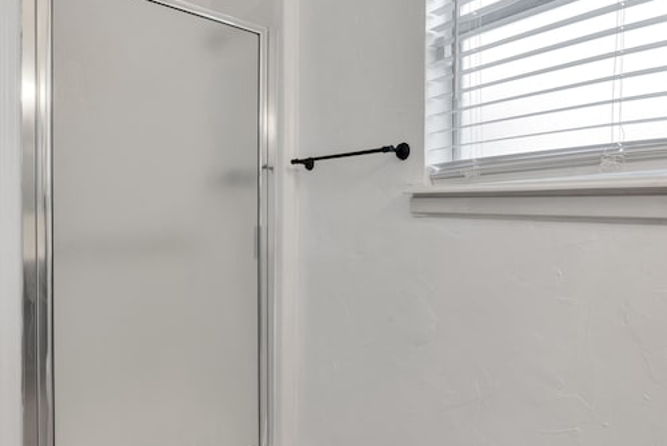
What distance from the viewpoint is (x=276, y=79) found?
136 cm

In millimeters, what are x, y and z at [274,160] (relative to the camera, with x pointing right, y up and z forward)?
(-192, 205, 1386)

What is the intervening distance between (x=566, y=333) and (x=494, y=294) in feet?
0.47

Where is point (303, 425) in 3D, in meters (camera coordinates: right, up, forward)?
(-0.09, -0.64, 1.38)

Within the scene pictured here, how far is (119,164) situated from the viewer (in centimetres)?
112

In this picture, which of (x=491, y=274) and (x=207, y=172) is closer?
(x=491, y=274)

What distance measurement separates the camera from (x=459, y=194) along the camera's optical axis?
2.79 ft

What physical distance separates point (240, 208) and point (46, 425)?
2.36 ft

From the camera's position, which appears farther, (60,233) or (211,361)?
(211,361)

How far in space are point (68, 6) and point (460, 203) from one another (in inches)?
40.7

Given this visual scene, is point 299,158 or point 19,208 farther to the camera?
point 299,158

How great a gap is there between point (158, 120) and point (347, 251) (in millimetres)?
628

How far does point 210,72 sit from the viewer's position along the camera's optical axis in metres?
1.25

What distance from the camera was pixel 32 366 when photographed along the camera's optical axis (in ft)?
3.44

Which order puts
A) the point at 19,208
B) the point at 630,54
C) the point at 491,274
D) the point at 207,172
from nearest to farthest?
the point at 630,54 < the point at 491,274 < the point at 19,208 < the point at 207,172

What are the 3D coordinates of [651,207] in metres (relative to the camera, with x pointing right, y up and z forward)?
(0.47, 0.02, 0.60)

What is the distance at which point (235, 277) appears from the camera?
53.2 inches

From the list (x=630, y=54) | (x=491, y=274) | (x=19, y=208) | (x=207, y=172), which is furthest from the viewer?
(x=207, y=172)

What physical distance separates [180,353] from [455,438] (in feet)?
2.58

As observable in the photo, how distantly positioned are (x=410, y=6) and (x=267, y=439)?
136cm

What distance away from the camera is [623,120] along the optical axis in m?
0.66

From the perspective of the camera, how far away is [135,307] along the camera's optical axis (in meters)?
1.17

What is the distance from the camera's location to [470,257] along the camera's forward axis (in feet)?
2.84
